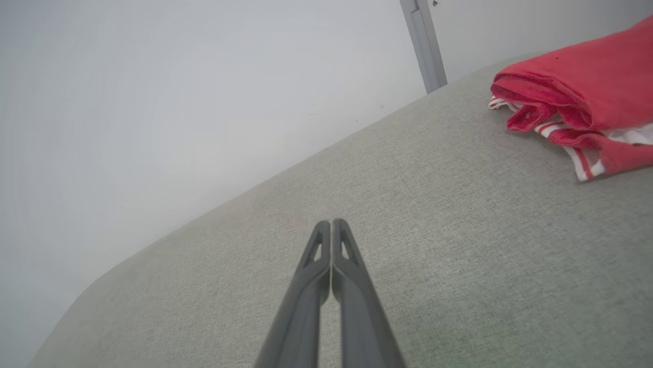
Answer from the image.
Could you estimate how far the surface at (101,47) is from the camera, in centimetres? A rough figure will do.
The camera is separated from the surface at (101,47) by 46 centimetres.
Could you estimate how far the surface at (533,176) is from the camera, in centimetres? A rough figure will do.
The camera is separated from the surface at (533,176) by 19 centimetres.
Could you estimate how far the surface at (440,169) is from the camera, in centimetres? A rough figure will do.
The camera is separated from the surface at (440,169) by 25 centimetres.
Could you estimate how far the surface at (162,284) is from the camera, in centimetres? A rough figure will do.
The camera is separated from the surface at (162,284) by 36 centimetres.
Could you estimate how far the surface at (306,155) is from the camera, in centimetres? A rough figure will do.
The camera is separated from the surface at (306,155) by 64 centimetres.
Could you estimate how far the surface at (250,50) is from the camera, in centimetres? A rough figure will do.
The camera is separated from the surface at (250,50) by 51 centimetres.
